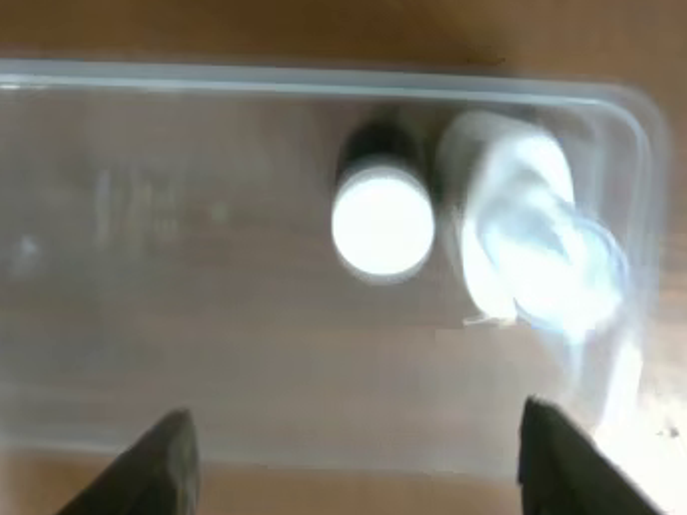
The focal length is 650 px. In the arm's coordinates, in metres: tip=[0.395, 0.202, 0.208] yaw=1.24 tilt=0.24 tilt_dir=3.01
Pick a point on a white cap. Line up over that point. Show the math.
White cap: at (382, 212)
Where the gripper would land: (350, 261)
Offset right in the picture ≈ 0.010 m
Offset up in the picture ≈ 0.015 m
Picture right, in the arm's axes = (cos(yaw), sin(yaw)) = (cos(1.24), sin(1.24)) = (0.325, 0.946)
Picture up, in the arm's axes = (-sin(yaw), cos(yaw)) = (-0.946, 0.325)
Move = offset right · picture right + offset up · picture up = 0.010 · (0.325, 0.946) + 0.015 · (-0.946, 0.325) = (-0.011, 0.014) m
Target = tip + move = (0.395, 0.202) + (-0.011, 0.014) = (0.384, 0.216) m
Distance to move = √((-0.011)² + 0.014²) = 0.018 m
Lined up to begin with (within 0.02 m)? 0.018 < 0.02, so yes
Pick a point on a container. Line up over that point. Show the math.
Container: at (22, 262)
Where the gripper would land: (350, 261)
Offset right in the picture ≈ -0.166 m
Offset up in the picture ≈ -0.038 m
Picture right, in the arm's axes = (cos(yaw), sin(yaw)) = (cos(1.24), sin(1.24)) = (0.325, 0.946)
Picture up, in the arm's axes = (-sin(yaw), cos(yaw)) = (-0.946, 0.325)
Move = offset right · picture right + offset up · picture up = -0.166 · (0.325, 0.946) + (-0.038) · (-0.946, 0.325) = (-0.018, -0.169) m
Target = tip + move = (0.395, 0.202) + (-0.018, -0.169) = (0.377, 0.033) m
Distance to move = √((-0.018)² + (-0.169)²) = 0.170 m
Lined up to begin with (within 0.02 m)? 0.170 ≥ 0.02, so no
